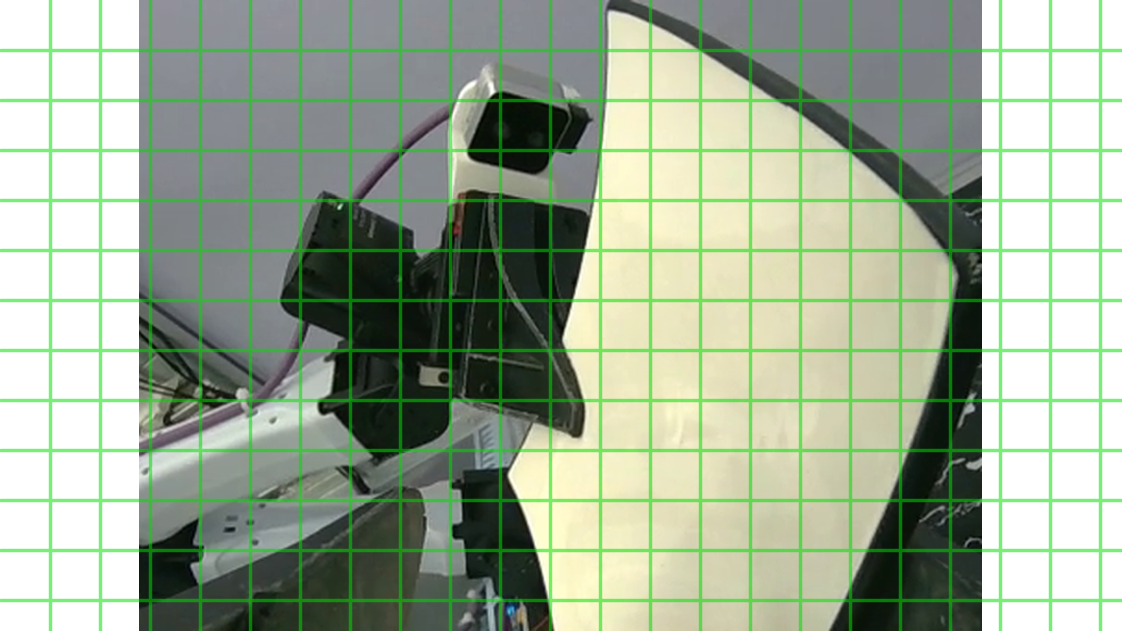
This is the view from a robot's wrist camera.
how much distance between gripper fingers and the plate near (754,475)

Around 28 millimeters.

